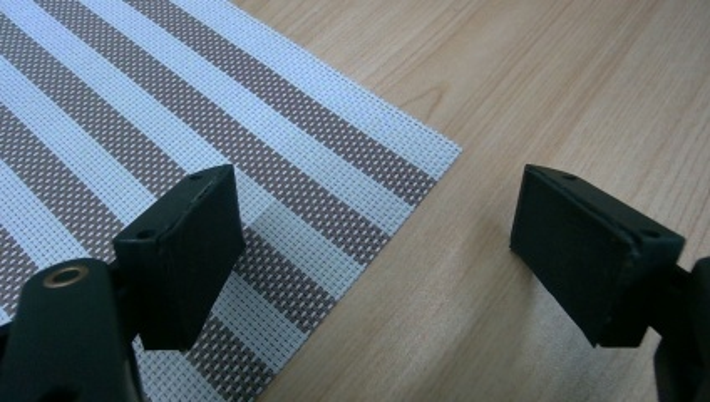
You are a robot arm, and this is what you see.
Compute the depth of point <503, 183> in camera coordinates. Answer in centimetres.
11.0 cm
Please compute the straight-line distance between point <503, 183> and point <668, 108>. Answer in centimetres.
6.6 cm
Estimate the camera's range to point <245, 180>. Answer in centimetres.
11.1 cm
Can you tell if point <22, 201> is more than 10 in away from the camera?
no
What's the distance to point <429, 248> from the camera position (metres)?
0.102 m
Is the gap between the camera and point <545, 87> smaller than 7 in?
yes
